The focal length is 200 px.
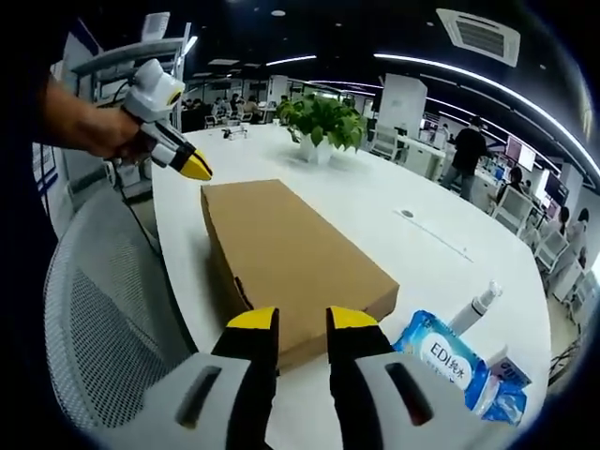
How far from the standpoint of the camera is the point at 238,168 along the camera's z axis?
68.2 cm

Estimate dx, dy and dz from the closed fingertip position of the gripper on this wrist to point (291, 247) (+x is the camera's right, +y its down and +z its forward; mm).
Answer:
(-22, -27, 90)

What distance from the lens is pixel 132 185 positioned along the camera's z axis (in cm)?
170.4

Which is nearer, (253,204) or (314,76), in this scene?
(253,204)

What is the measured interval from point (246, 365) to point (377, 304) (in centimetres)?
14.9

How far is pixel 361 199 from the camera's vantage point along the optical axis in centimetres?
57.4

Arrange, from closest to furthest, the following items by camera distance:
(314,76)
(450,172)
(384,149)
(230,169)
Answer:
(230,169)
(450,172)
(384,149)
(314,76)

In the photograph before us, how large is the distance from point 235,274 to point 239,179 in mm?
482

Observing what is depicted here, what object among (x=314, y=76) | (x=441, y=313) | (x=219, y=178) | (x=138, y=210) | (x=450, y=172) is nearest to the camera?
(x=441, y=313)

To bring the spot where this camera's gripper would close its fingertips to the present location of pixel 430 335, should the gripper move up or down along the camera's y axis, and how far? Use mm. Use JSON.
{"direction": "down", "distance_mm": 94}

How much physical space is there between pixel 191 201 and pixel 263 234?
1.131 feet

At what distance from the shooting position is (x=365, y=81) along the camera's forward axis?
482.0 cm

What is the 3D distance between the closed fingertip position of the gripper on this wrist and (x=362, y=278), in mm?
79

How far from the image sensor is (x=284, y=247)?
21.5cm

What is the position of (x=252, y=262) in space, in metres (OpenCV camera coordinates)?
(-0.048, 0.040, 0.190)

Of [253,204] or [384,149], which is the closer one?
[253,204]

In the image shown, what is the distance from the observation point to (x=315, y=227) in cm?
25.7

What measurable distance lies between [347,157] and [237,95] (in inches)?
248.74

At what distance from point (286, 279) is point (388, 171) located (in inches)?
35.54

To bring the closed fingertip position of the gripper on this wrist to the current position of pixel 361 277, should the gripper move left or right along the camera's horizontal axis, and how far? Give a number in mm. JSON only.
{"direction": "right", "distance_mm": 50}

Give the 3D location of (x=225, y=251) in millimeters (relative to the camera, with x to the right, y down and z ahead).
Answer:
(-79, 32, 195)

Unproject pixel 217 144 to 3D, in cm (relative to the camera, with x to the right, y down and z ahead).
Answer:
(-47.0, -43.1, 97.8)

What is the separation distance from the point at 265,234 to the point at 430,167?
10.997 feet

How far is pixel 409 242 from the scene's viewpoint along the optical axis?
0.418 m

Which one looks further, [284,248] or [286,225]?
[286,225]

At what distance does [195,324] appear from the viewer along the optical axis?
20.9cm

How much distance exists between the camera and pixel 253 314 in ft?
0.306
